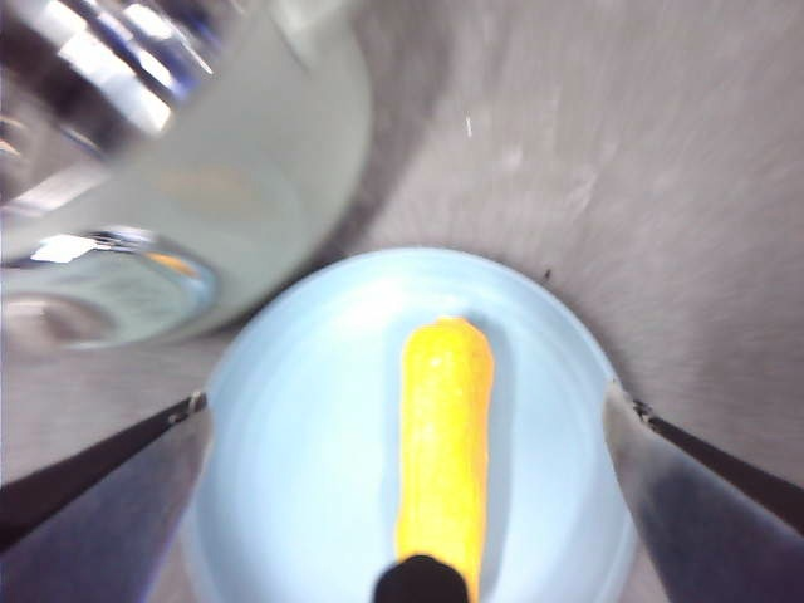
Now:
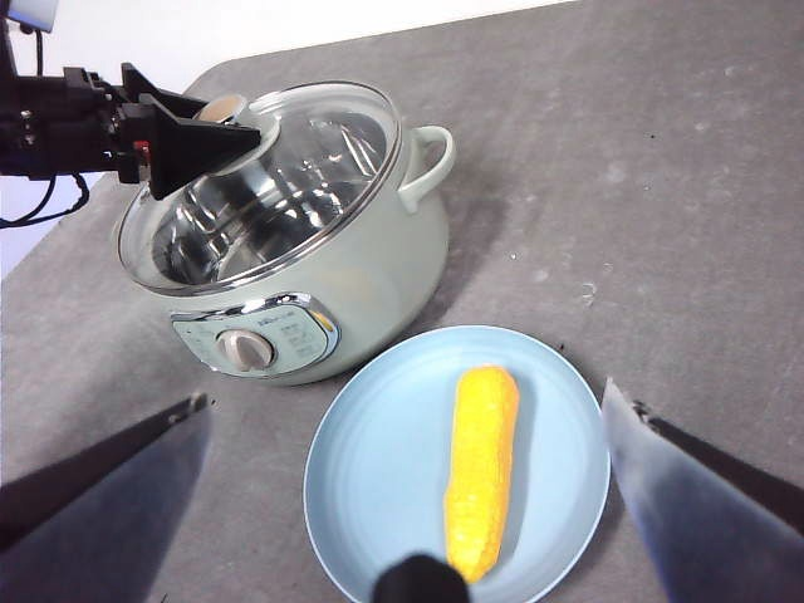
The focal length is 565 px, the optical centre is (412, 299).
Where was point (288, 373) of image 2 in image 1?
[140, 340]
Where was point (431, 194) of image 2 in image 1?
[338, 24]
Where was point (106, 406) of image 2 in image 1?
out of view
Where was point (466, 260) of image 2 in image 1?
[399, 132]
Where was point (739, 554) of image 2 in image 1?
on the gripper
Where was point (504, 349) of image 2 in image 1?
[466, 283]
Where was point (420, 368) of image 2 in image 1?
[344, 312]
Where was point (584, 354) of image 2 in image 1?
[581, 285]
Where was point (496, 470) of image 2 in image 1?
[470, 494]
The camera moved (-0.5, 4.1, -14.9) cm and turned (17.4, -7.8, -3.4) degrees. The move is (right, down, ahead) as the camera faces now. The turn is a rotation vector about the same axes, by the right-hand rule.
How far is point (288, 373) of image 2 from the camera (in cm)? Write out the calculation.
Same point in image 1: (140, 340)
Lens distortion: small
Corrected for the turn = (140, 340) rotated by (-17.4, 7.8, 3.4) degrees = (209, 500)
Disparity in y = 500 − 373 = 127 px
Pixels from centre = 500 − 299 = 201 px
Depth = (focal length × move down − pixels from centre × move ahead) ÷ disparity = (565 × 4.1 − 201 × (-14.9)) ÷ 127 = (2316.5 − (-2994.9)) ÷ 127 = 5311.4 ÷ 127 = 41.8 cm
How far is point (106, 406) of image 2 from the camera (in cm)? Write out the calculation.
Same point in image 1: out of view, so can't triangulate
Estimated depth ≈ 53.8 cm
